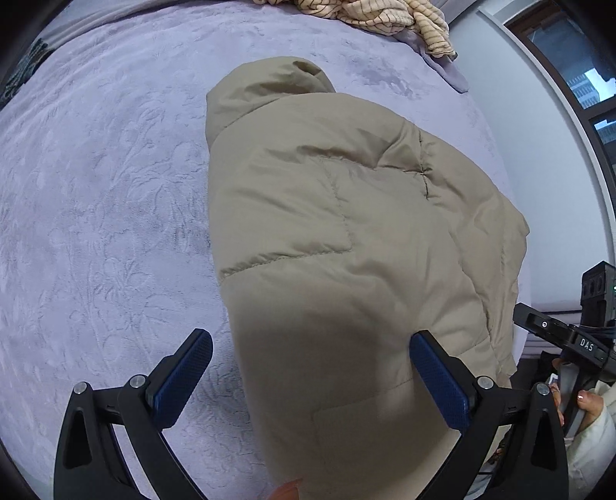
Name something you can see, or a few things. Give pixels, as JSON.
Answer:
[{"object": "beige padded jacket", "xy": [346, 239]}, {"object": "bed", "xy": [96, 184]}]

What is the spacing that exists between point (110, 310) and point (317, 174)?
195 millimetres

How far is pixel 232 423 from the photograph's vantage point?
0.148 meters

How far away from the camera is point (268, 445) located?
98 mm

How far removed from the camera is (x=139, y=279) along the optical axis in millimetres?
160

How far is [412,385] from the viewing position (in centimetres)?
10.6

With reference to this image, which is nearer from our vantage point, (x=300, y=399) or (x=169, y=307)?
(x=300, y=399)

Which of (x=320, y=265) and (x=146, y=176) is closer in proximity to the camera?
(x=320, y=265)

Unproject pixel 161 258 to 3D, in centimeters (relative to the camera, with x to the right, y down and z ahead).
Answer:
(-12.2, -0.3, 17.0)

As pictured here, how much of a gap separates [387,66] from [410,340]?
463 mm

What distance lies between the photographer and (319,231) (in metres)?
0.109

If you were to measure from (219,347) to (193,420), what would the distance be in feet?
0.224

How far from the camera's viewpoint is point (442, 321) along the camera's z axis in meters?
0.119

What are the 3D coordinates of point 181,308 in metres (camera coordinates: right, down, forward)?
(-0.101, 0.036, 0.165)

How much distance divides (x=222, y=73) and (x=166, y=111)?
0.087 m

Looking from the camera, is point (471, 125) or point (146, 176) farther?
point (471, 125)

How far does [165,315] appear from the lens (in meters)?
0.160

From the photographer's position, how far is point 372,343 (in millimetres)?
104
